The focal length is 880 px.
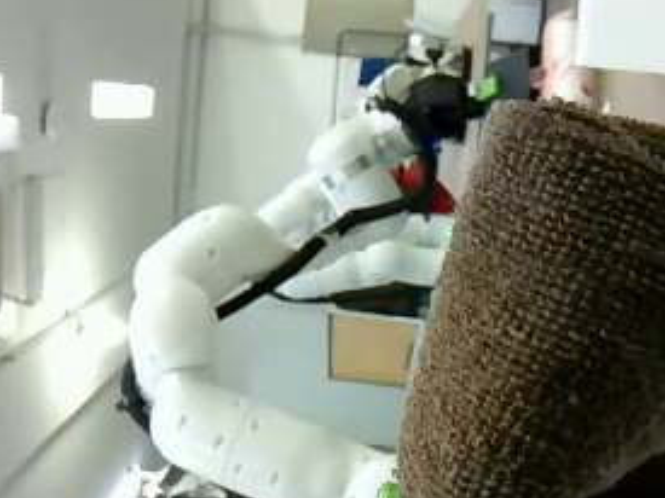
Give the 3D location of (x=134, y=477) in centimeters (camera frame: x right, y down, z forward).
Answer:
(-127.4, 143.6, 540.3)

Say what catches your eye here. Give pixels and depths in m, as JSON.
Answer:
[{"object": "cloth", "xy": [608, 351], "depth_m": 0.115}]

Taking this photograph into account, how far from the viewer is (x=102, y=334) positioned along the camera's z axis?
4.798 m

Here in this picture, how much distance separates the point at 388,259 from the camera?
2.470 metres

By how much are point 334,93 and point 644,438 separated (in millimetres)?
6141

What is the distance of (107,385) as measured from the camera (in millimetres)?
4916

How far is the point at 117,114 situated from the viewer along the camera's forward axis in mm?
4817

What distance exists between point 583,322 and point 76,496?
471.3 cm

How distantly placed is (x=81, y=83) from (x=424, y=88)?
11.144 feet

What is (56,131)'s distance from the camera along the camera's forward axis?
13.068 feet

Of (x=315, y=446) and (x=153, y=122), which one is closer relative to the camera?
(x=315, y=446)

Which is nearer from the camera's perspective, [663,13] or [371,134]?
[663,13]

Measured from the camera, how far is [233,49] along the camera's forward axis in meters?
6.197

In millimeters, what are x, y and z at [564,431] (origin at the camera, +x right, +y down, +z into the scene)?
(32, 25, 116)

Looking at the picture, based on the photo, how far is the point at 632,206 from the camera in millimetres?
114

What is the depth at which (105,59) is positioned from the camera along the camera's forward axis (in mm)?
4528

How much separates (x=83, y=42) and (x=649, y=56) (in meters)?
3.947

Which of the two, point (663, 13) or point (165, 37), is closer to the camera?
point (663, 13)
